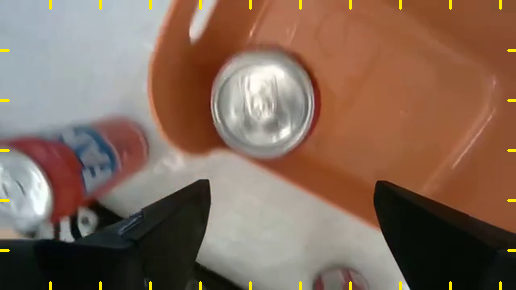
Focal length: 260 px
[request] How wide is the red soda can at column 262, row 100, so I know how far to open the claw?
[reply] around 5.8 centimeters
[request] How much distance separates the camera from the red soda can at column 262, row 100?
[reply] around 14.4 centimeters
